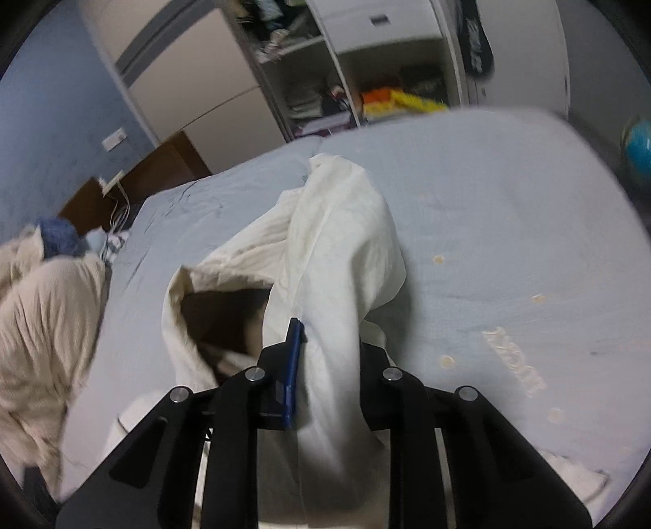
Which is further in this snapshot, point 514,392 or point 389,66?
point 389,66

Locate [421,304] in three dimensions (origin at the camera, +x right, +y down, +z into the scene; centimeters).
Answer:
(9.1, 3.7, 22.3)

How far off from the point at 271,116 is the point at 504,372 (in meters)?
1.29

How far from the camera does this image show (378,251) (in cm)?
13.0

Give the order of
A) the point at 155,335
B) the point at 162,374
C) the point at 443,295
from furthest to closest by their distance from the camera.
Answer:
the point at 155,335
the point at 162,374
the point at 443,295

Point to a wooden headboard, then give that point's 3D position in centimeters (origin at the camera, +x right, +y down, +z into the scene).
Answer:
(134,179), at (-89.1, -40.0, 88.3)

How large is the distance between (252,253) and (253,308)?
1.67 inches

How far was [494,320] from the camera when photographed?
0.18 m

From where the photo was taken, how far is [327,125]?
1.18 m

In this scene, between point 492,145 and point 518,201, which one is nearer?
point 518,201

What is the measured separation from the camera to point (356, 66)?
1.08 m

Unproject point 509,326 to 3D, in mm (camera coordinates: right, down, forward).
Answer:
(161, 54, 171)

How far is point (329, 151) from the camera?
0.51m

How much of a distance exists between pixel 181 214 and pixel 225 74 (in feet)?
2.68

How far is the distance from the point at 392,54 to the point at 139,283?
1681mm

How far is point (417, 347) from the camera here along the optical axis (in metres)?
0.20

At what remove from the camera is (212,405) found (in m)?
0.07

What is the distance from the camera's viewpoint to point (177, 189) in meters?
0.81
